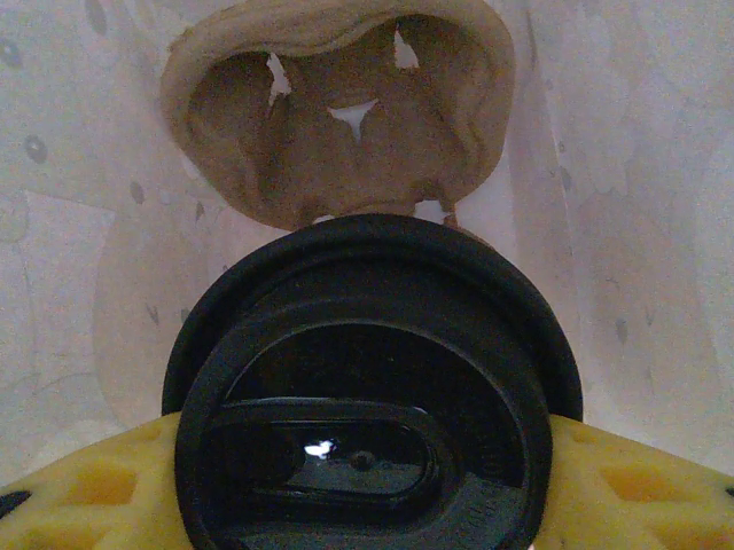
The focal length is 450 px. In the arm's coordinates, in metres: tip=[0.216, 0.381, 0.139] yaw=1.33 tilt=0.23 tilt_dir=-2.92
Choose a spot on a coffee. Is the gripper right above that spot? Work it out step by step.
Coffee: at (367, 391)
Spot straight below the gripper: (373, 439)
Error right in the picture ≈ 0.000 m
Error up in the picture ≈ 0.016 m
Picture right, in the arm's axes = (cos(yaw), sin(yaw)) = (cos(1.33), sin(1.33)) = (0.238, 0.971)
Picture up, in the arm's axes = (-sin(yaw), cos(yaw)) = (-0.971, 0.238)
Move = error right × picture right + error up × picture up = 0.000 × (0.238, 0.971) + 0.016 × (-0.971, 0.238) = (-0.016, 0.004) m
New position = tip + move = (0.216, 0.381) + (-0.016, 0.004) = (0.200, 0.385) m
Distance to move = √((-0.016)² + 0.004²) = 0.016 m
Lined up (within 0.02 m)? 0.016 < 0.02, so yes
